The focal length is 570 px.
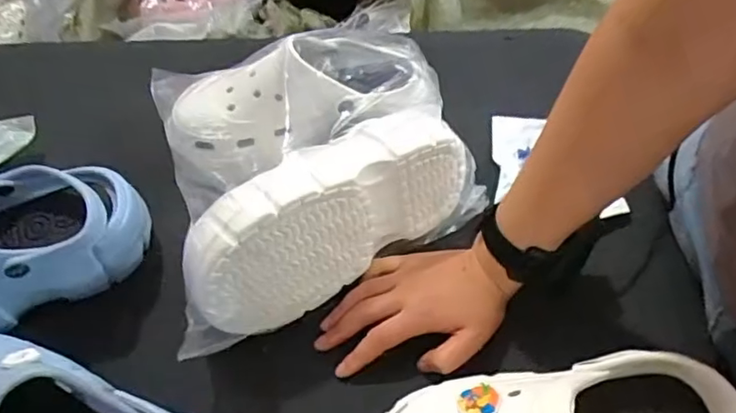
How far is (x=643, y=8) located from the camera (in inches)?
11.09

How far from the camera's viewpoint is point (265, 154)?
1.728ft

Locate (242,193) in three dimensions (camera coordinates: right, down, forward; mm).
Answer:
(-93, -10, 425)

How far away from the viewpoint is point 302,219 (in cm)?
42.2

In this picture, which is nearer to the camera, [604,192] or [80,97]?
[604,192]

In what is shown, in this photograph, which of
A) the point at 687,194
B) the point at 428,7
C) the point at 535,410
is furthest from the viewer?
the point at 428,7

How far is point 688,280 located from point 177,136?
46.2 centimetres

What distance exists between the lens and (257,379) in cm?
44.5

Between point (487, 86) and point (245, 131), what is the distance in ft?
1.10

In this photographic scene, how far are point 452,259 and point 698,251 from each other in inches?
7.73

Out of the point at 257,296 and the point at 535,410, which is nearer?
the point at 535,410

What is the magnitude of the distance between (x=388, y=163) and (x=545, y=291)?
6.73 inches

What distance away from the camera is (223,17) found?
97.0 centimetres

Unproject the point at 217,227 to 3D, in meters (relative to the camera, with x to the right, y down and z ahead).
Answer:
(-0.108, 0.015, 0.413)

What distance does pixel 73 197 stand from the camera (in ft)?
1.56

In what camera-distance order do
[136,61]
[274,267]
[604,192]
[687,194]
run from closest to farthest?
[604,192] < [274,267] < [687,194] < [136,61]

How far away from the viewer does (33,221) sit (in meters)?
0.47

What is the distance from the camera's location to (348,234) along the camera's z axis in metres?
0.46

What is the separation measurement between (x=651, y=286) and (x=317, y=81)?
0.34 m

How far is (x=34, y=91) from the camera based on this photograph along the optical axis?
687 mm

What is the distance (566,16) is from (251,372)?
0.86m

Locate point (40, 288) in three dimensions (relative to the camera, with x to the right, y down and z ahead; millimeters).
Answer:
(-261, 65, 456)

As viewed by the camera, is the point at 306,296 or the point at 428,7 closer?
the point at 306,296
